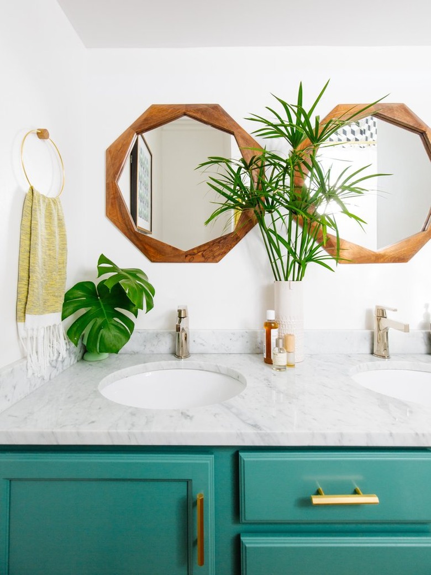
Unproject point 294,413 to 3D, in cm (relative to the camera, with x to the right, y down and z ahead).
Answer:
(20, 32, 75)

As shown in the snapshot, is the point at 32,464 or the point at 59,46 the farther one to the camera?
the point at 59,46

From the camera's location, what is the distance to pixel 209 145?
132 cm

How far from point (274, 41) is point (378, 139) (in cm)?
61

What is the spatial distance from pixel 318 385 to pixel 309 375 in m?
0.09

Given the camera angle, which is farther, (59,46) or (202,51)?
(202,51)

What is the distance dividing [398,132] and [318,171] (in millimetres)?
578

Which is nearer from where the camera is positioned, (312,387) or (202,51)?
(312,387)

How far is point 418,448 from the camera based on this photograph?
0.69m

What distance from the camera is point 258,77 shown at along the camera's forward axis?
1308 millimetres

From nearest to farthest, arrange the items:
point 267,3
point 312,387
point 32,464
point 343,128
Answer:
point 32,464, point 312,387, point 267,3, point 343,128

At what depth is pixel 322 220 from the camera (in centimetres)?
105

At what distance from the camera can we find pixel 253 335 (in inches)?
50.4

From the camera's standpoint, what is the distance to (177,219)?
4.31 ft

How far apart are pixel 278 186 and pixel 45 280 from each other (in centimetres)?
89

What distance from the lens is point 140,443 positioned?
0.68 metres

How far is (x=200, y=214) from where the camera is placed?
1311 millimetres

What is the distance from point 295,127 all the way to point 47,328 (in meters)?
1.07

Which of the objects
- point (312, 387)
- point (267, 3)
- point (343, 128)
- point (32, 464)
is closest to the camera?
point (32, 464)

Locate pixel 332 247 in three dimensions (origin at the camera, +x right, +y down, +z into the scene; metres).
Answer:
(0.51, -0.17, 1.30)

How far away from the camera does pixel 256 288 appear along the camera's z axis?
1319 mm

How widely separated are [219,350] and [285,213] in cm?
66

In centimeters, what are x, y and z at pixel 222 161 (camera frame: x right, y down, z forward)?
(3, -52, 124)
